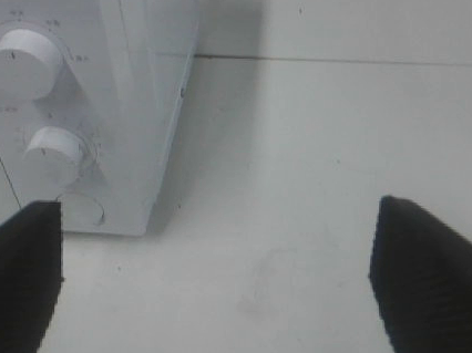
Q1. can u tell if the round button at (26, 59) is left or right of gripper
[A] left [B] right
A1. A

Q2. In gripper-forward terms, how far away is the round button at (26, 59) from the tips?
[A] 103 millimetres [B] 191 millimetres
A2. B

